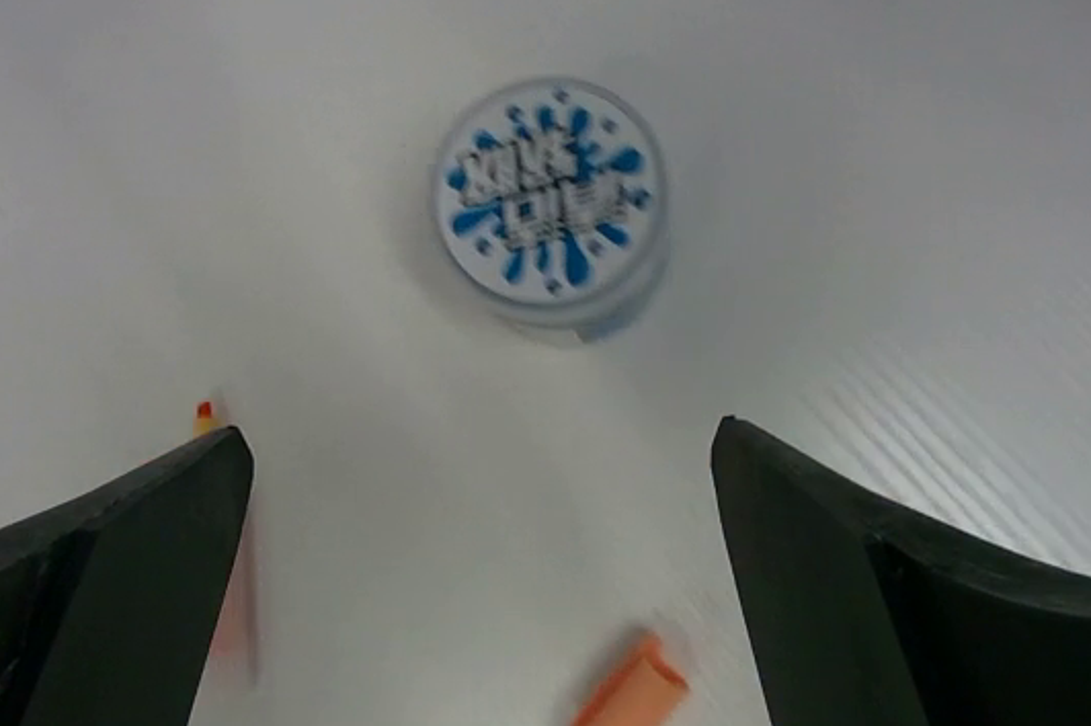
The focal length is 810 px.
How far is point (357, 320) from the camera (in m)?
0.286
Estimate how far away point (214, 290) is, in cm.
29.7
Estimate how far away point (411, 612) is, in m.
0.269
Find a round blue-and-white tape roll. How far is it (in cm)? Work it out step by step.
Position in the image: (552, 206)
Opposite edges: (523, 324), (582, 79)
Size in the image = √((582 - 523)² + (324 - 79)²) = 252 px
Real size ≈ 6.6 cm
Depth = focal length × real size / size in the image = 810 × 6.6 / 252 = 21.2 cm
